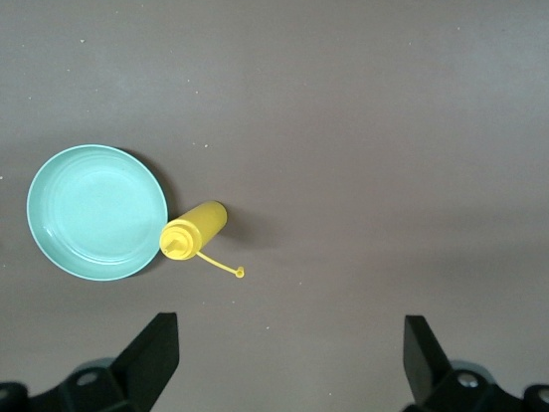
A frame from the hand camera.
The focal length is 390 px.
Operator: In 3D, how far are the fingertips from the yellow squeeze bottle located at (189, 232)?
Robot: 29.6 centimetres
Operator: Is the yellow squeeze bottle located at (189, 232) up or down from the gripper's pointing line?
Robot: down
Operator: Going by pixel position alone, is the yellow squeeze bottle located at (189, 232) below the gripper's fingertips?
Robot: no
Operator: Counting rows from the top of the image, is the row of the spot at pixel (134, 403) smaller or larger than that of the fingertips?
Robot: larger
